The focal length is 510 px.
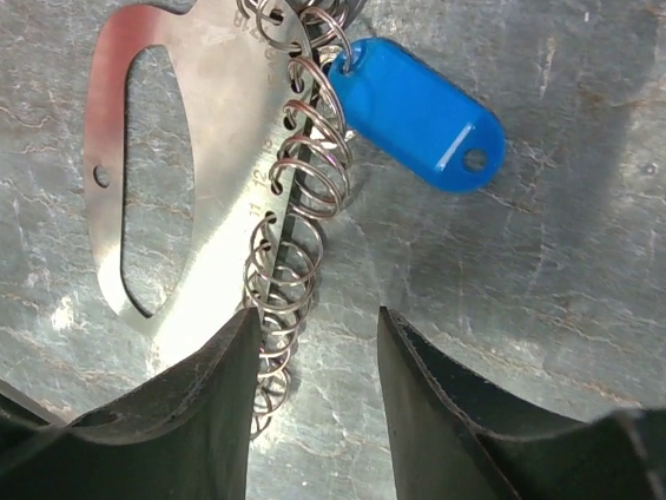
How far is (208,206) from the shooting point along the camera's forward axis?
16.7 centimetres

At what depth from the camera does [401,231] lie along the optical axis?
14.5cm

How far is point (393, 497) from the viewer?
0.187m

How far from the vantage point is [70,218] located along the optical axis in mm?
199

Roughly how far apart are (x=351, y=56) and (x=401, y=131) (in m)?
0.022

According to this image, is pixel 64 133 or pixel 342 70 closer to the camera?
pixel 342 70

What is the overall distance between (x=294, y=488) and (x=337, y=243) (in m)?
0.116

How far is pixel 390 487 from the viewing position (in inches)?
7.32

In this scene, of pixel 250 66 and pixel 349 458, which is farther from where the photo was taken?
pixel 349 458

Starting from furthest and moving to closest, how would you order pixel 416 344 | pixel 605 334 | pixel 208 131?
1. pixel 208 131
2. pixel 605 334
3. pixel 416 344

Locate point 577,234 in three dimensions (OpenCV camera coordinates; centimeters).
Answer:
(6.0, -0.4, 12.6)

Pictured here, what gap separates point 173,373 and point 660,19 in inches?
4.72

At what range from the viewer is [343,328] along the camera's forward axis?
166mm

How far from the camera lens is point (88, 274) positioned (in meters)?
0.207

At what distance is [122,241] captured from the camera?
19.2 cm

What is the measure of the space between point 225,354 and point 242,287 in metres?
0.071

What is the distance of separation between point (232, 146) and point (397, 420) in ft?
0.301

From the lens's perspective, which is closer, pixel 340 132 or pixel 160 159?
pixel 340 132

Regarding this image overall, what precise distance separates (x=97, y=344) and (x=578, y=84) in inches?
8.29

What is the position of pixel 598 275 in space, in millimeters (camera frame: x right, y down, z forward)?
(66, 6, 128)

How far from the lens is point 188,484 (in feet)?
0.233

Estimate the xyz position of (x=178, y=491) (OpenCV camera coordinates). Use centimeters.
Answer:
(-2.0, 3.2, 6.6)

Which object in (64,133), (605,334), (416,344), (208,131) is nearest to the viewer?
(416,344)
